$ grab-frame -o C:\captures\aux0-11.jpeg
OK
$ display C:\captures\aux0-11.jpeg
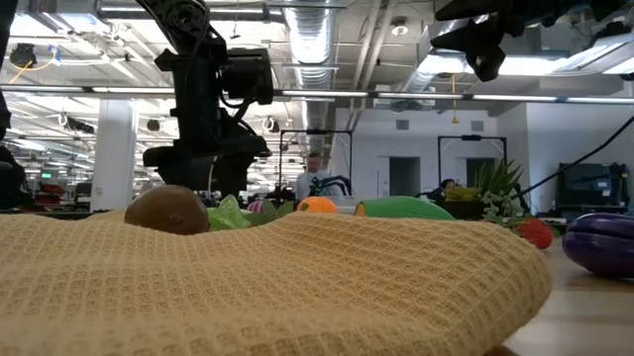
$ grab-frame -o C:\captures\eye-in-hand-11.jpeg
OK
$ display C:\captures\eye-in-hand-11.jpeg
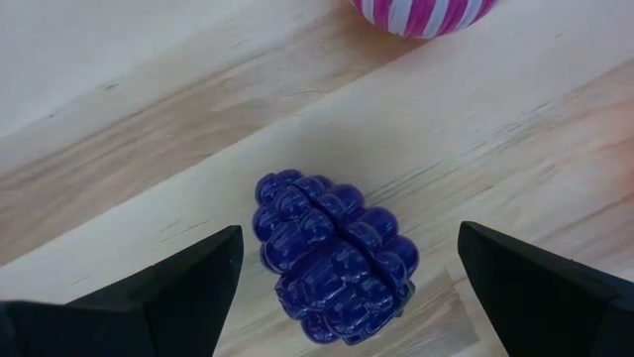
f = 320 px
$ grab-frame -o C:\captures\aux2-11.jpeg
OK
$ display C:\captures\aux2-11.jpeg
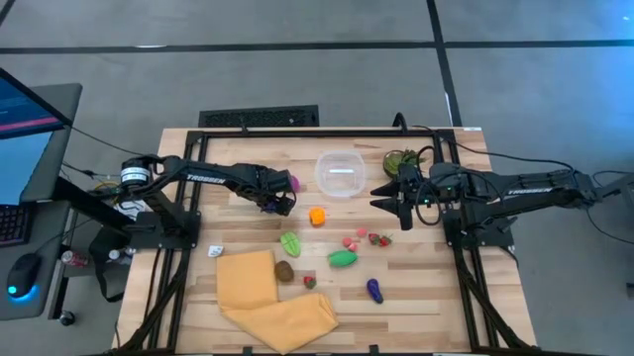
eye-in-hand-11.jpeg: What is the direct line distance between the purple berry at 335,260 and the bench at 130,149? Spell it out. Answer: ninety-five millimetres
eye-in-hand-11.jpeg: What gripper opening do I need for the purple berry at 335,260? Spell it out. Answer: forty-four millimetres
